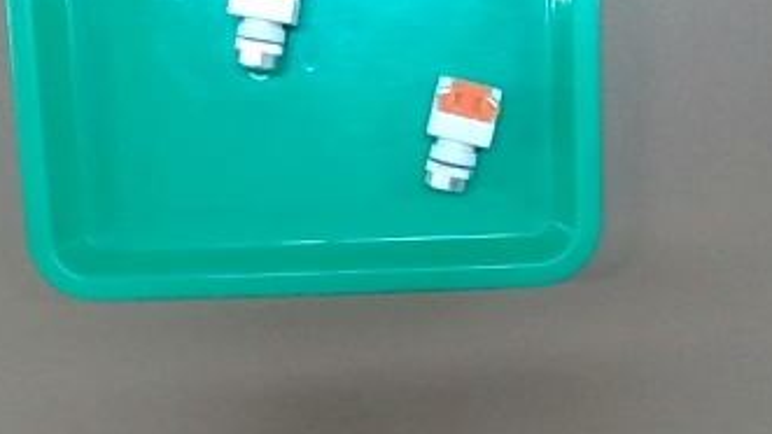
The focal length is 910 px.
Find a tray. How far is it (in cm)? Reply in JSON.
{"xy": [185, 173], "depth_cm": 54.5}
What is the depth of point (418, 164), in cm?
54.2
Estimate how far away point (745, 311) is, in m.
0.55
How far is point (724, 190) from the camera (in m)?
0.54
